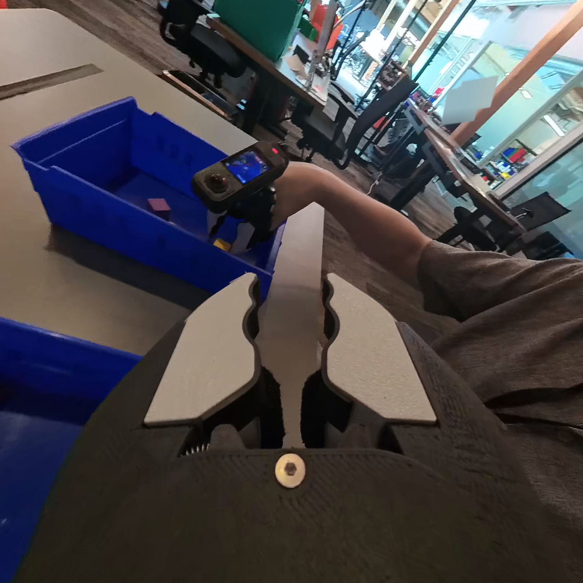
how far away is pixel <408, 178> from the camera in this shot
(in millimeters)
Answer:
around 3630 mm
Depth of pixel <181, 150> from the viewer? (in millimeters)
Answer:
around 423 mm
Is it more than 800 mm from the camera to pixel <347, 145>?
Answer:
yes
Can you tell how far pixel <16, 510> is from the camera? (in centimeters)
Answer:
around 18.8 cm
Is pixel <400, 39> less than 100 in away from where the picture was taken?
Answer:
no
